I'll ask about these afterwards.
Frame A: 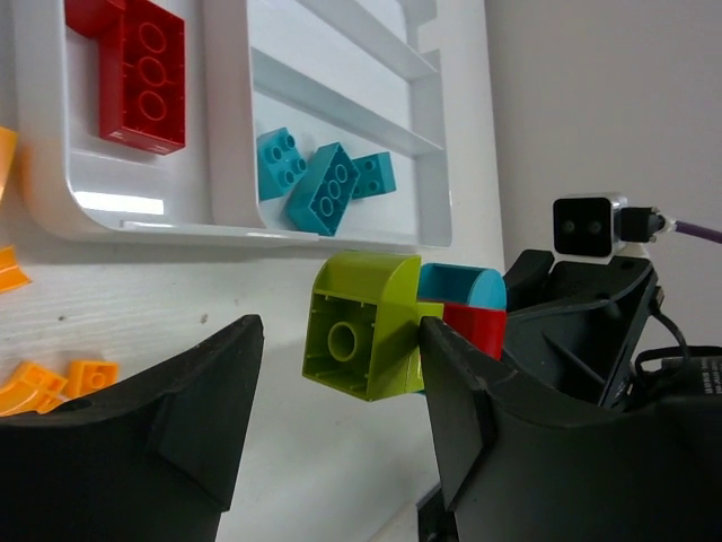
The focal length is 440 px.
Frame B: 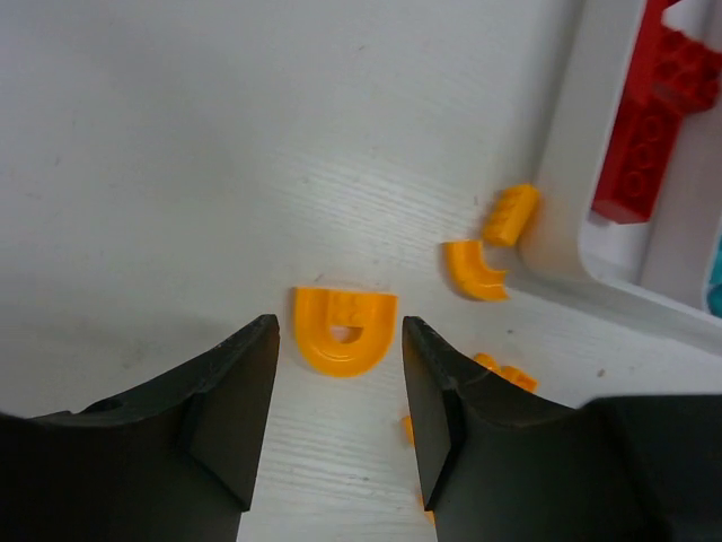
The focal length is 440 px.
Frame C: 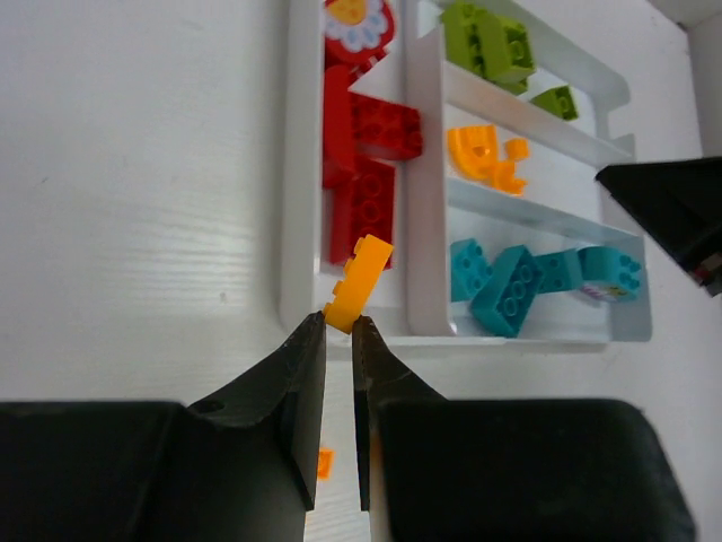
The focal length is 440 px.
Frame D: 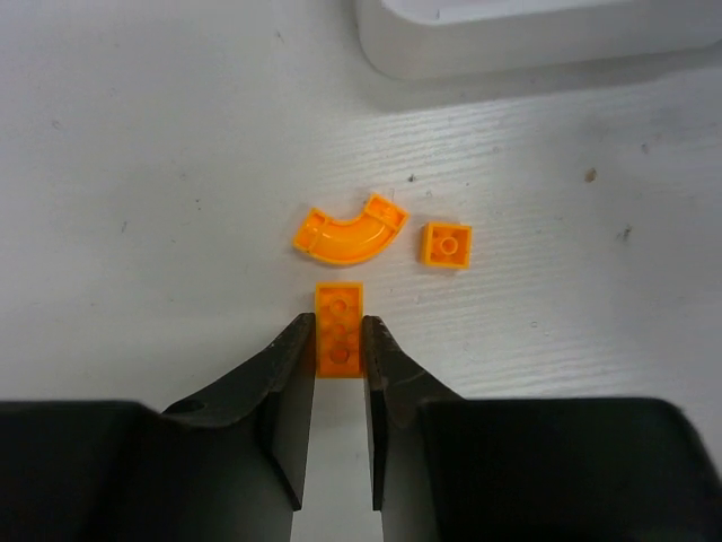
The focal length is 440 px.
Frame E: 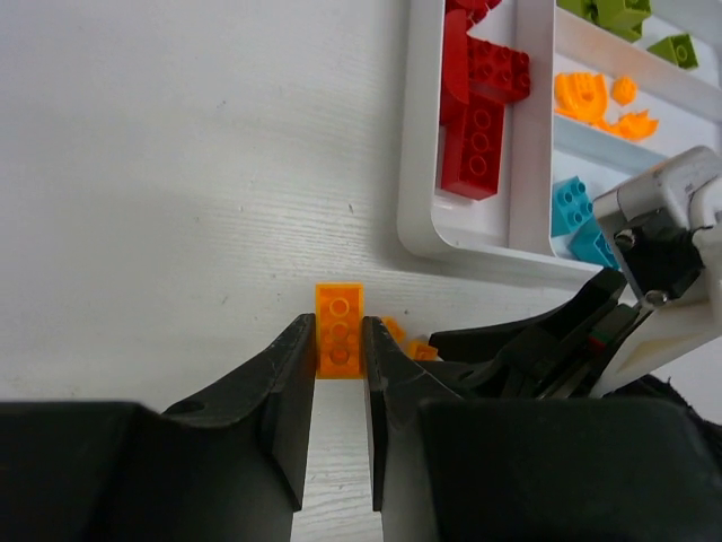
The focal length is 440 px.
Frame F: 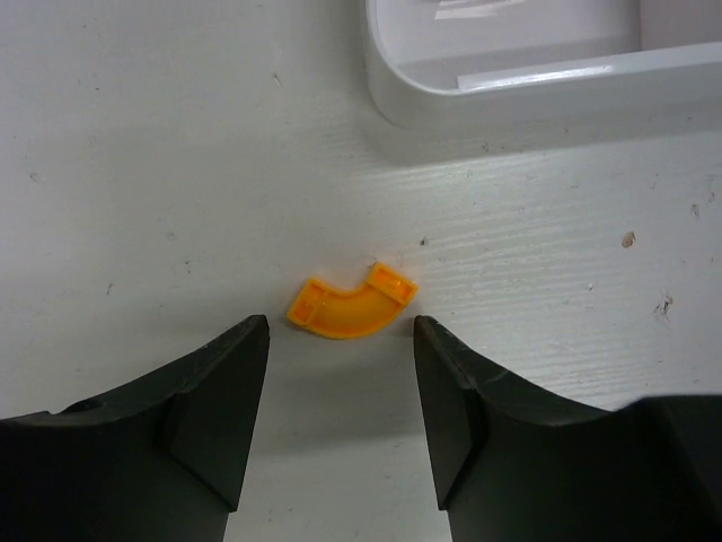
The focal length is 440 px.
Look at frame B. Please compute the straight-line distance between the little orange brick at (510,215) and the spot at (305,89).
0.115 m

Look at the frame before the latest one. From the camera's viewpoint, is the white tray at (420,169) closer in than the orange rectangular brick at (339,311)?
no

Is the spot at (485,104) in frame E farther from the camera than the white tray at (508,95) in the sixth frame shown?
yes

